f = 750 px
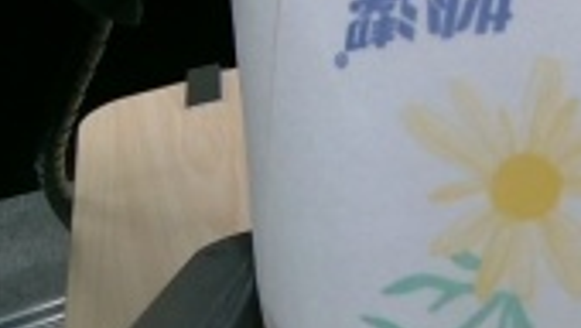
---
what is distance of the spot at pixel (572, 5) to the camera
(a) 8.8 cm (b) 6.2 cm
b
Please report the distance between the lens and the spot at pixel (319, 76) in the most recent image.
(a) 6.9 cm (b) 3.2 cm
a
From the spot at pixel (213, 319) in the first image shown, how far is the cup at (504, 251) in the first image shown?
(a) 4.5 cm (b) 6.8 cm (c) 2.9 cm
c
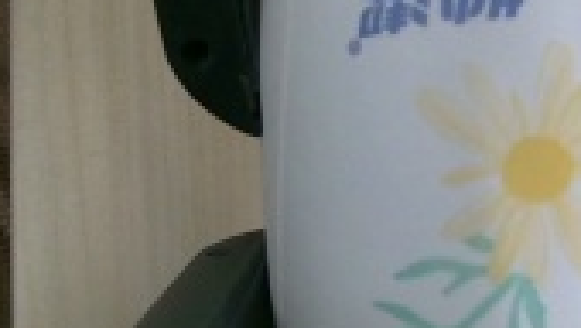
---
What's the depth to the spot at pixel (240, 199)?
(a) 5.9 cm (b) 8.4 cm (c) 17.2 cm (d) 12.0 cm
c
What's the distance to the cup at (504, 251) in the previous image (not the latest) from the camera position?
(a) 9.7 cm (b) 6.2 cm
b
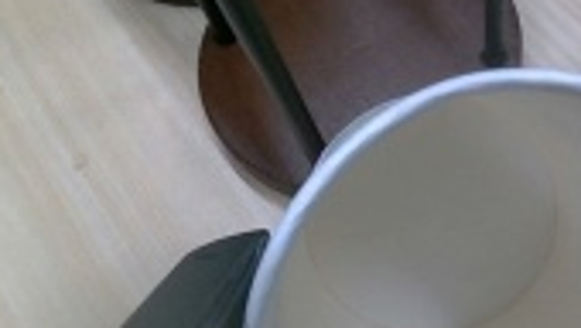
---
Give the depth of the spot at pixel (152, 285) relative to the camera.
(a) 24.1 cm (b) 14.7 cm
a
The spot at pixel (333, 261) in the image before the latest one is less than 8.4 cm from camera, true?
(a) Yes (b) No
a
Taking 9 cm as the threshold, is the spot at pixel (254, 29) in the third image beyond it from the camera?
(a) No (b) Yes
b
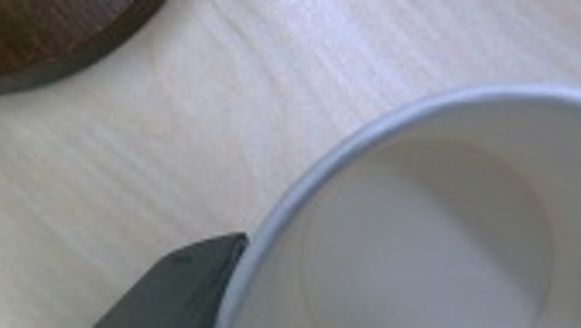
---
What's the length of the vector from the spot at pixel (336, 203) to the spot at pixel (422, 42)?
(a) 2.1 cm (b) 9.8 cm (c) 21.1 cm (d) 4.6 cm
d
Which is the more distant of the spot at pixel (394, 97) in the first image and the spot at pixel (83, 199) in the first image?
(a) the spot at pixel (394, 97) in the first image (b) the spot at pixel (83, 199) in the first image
b
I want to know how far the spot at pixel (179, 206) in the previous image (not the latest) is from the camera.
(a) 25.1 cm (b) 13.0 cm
a
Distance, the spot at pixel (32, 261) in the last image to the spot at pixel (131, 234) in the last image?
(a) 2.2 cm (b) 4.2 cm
a
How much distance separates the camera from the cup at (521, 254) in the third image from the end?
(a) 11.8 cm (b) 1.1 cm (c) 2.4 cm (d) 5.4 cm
d
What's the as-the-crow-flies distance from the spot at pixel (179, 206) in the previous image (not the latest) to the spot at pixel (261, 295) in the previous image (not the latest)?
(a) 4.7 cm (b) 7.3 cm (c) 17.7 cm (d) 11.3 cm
c
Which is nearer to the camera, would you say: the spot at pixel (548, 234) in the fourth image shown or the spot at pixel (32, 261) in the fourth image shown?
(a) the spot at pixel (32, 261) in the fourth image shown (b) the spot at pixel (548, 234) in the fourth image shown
b
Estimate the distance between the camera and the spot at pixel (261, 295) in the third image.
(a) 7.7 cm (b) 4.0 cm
a
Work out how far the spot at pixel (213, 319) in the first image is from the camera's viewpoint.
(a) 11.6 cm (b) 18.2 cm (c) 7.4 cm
c
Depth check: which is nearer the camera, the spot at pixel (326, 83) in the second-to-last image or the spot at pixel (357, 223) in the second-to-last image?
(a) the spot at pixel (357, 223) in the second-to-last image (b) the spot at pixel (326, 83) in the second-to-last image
a
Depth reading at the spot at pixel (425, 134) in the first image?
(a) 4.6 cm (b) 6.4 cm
b
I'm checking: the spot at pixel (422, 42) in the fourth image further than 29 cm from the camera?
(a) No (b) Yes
a
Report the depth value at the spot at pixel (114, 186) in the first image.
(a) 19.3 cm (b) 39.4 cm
b
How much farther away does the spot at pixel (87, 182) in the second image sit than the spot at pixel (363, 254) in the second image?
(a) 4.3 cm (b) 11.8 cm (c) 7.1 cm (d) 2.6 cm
b
